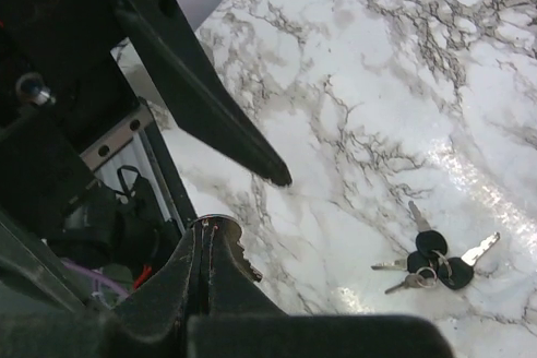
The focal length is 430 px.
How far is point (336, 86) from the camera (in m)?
0.450
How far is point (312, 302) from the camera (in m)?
0.393
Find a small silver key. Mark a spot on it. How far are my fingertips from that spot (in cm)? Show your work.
Where the fingertips would meet: pixel (206, 238), depth: about 14.9 cm
Small silver key: pixel (473, 254), depth: about 32.2 cm
Forward = object depth - fingertip depth = 32.2 - 14.9 = 17.3 cm
Right of the fingertips: about 19.4 cm
Down from the fingertips: about 3.6 cm
Straight-line distance = sqrt(forward^2 + right^2 + down^2) = sqrt(17.3^2 + 19.4^2 + 3.6^2) = 26.2 cm
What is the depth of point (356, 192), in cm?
40.0
